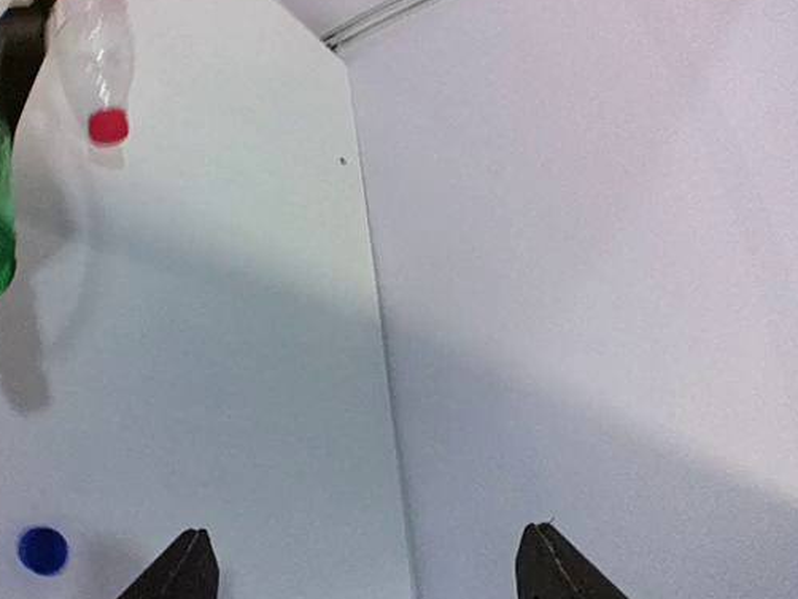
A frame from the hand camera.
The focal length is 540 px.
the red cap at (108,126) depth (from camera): 36 centimetres
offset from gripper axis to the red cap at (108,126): 19 centimetres left, 4 centimetres up
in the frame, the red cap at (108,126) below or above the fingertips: above
